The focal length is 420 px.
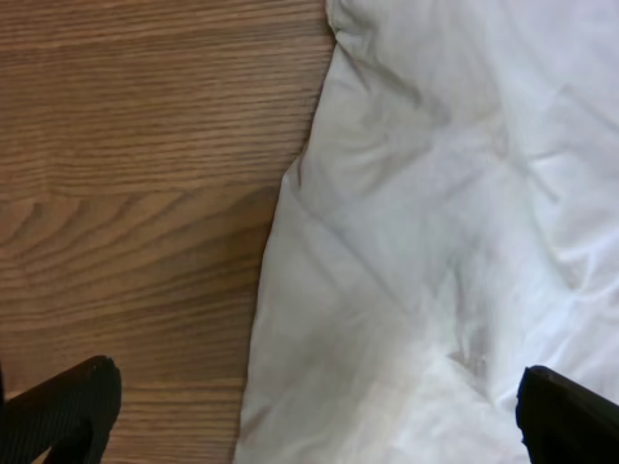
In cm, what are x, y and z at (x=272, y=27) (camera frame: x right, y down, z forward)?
(-2.1, -11.6, 23.8)

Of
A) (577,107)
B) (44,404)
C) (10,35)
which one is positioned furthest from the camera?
(10,35)

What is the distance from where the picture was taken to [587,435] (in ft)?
0.231

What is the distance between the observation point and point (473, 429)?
0.256m

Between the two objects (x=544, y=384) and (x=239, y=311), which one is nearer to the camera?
(x=544, y=384)

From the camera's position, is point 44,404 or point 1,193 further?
point 1,193

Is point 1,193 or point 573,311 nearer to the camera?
point 573,311

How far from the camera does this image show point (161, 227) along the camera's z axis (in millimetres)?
258

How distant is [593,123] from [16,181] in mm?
344

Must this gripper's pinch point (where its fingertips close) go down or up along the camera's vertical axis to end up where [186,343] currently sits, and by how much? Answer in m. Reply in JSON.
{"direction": "down", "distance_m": 0.036}

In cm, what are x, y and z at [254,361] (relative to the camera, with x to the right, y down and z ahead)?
(-3.4, 8.1, 26.3)

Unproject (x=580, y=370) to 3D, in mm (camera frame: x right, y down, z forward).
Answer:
(164, 84, 246)

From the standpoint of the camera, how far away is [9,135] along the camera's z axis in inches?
10.20

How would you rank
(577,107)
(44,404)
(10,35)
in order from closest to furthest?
(44,404) → (577,107) → (10,35)

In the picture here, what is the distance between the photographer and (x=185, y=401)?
27.0 centimetres

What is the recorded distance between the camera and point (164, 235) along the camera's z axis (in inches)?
10.16

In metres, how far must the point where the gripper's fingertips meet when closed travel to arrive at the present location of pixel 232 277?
0.170

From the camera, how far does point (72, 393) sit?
78 millimetres

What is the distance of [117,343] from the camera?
0.269 meters

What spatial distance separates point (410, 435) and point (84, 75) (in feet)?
0.971

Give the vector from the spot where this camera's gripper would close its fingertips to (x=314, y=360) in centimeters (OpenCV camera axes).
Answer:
(0.1, 4.5, 16.4)

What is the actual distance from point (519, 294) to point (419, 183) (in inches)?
3.49

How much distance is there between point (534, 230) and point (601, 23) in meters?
0.118

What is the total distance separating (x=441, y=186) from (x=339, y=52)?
0.096 meters

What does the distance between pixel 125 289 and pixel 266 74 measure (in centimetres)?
15.7

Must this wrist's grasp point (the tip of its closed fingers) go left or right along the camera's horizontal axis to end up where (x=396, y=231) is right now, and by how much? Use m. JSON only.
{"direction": "right", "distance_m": 0.049}

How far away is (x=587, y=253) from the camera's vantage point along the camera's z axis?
0.237 m
